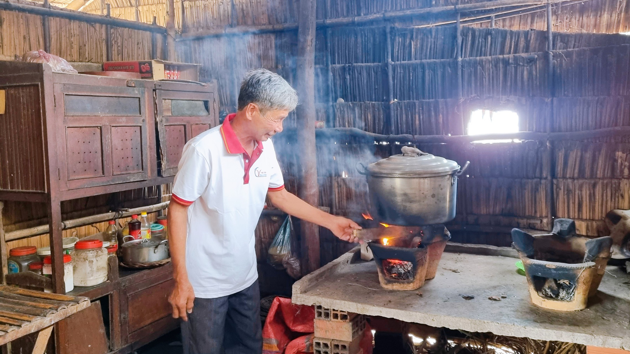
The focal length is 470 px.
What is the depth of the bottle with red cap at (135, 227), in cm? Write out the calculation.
Edges: (134, 214), (134, 239)
True size ≈ 26.4 cm
Size in pixels = 239 − 214 = 25 px
Depth = focal length × true size / size in pixels = 470 × 26.4 / 25 = 496.3 cm
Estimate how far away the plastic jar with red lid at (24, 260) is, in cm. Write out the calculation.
Edges: (7, 259), (40, 259)
True size ≈ 28.6 cm
Size in pixels = 40 − 7 = 33 px
Depth = focal length × true size / size in pixels = 470 × 28.6 / 33 = 407.3 cm
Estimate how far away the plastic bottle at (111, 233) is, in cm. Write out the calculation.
Edges: (111, 220), (111, 244)
True size ≈ 26.3 cm
Size in pixels = 244 − 220 = 24 px
Depth = focal length × true size / size in pixels = 470 × 26.3 / 24 = 515.0 cm
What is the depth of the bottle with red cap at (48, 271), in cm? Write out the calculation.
Edges: (65, 253), (65, 291)
True size ≈ 31.6 cm
Size in pixels = 291 − 253 = 38 px
Depth = focal length × true size / size in pixels = 470 × 31.6 / 38 = 390.8 cm
